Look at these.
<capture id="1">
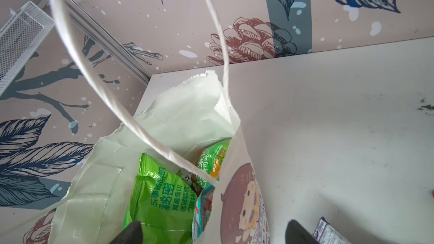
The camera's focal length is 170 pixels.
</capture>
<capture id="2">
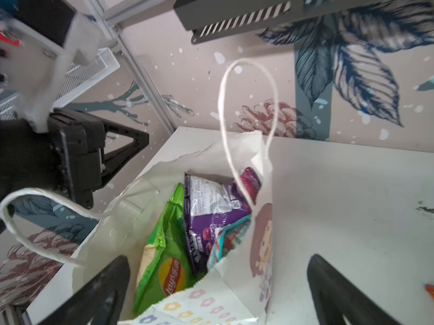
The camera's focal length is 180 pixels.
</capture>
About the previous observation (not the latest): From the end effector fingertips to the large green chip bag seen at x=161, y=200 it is 15.0 centimetres.
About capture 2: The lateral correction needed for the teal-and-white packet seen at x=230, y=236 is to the right.
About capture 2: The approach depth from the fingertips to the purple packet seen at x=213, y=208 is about 14.4 centimetres.
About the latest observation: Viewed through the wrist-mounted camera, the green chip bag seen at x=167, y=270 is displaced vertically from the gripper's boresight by 12.0 centimetres down.
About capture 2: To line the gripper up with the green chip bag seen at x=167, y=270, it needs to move 5.9 centimetres to the left.
